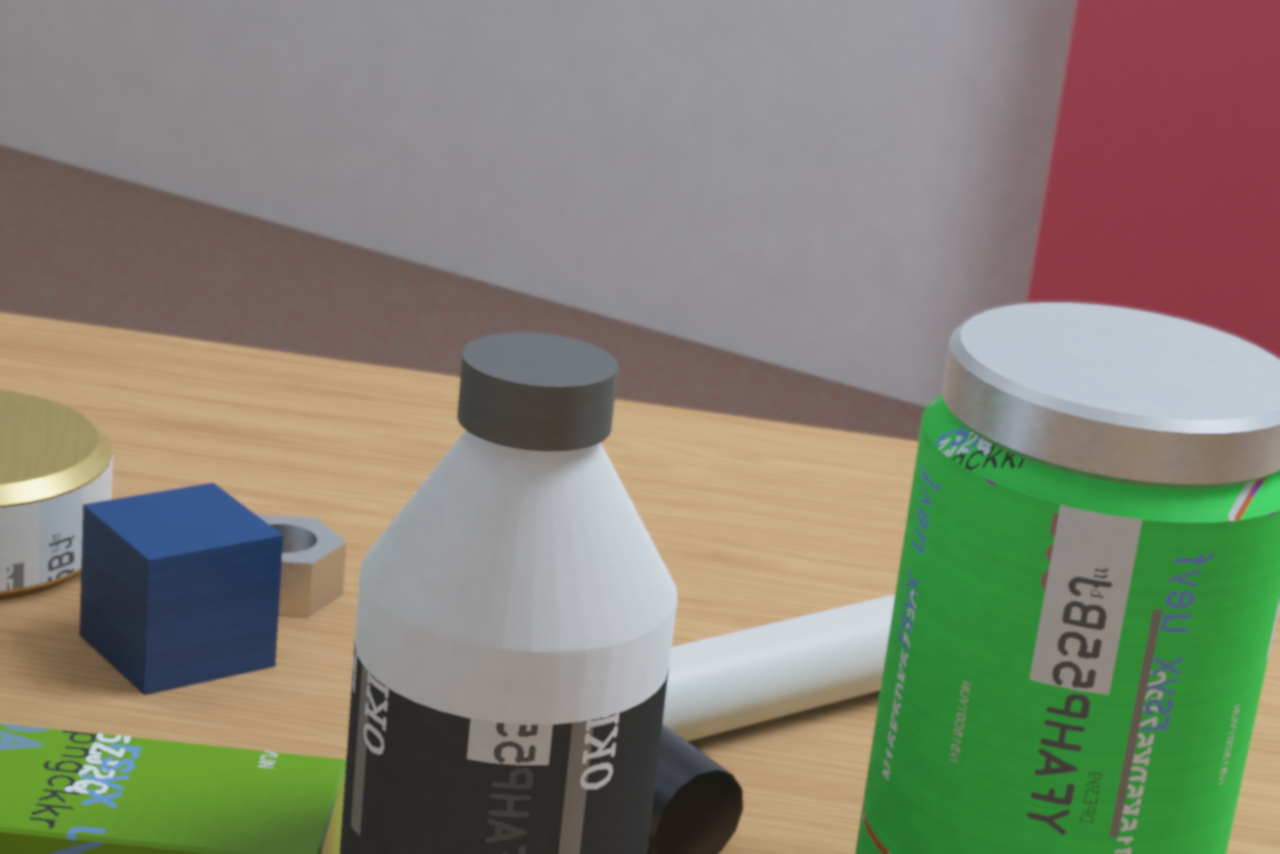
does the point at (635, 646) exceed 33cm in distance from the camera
yes

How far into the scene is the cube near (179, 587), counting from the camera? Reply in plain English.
Around 65.6cm.

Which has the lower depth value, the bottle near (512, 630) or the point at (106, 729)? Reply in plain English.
The bottle near (512, 630), I think.

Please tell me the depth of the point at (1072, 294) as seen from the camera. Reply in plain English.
264.2cm.

